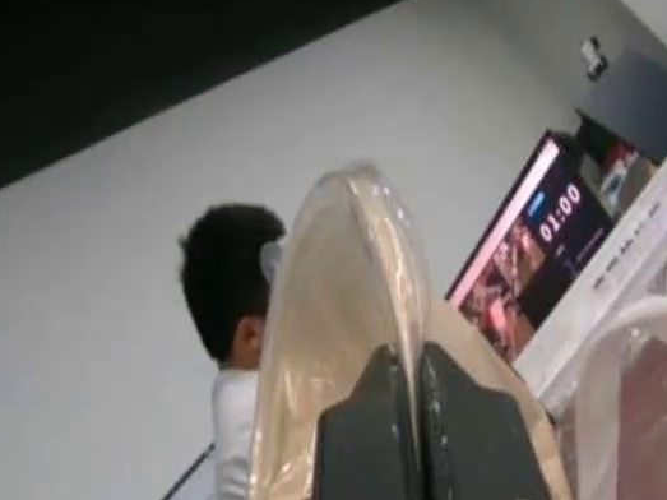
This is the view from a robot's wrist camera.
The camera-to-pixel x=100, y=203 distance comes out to 2.9 meters.
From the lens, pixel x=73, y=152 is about 3.0 meters away.
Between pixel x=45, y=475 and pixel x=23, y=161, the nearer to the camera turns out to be pixel x=45, y=475.
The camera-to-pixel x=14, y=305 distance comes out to 2.5 meters.
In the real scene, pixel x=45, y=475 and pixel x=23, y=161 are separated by 1.2 meters, point to point.
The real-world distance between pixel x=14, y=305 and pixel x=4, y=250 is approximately 0.2 meters.
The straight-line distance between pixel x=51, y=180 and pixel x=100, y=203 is 0.2 meters.
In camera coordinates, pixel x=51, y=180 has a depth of 2.9 meters.
